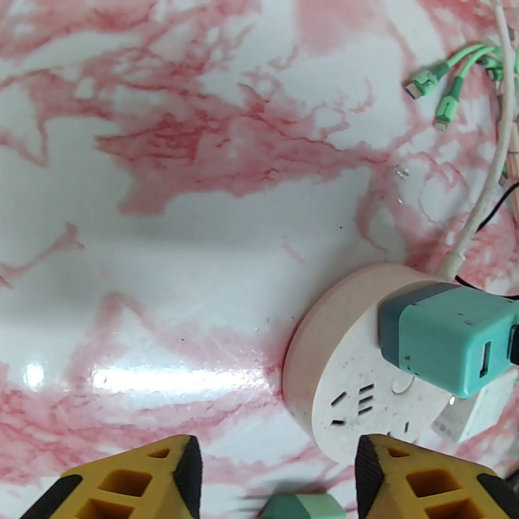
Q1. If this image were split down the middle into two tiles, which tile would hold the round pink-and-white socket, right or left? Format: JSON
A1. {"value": "right"}

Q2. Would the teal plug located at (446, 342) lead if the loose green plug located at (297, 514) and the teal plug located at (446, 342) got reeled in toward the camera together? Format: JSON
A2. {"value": "yes"}

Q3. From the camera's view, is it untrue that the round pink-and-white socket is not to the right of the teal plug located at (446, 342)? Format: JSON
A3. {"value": "no"}

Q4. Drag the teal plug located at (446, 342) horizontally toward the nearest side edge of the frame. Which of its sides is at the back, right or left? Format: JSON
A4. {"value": "left"}

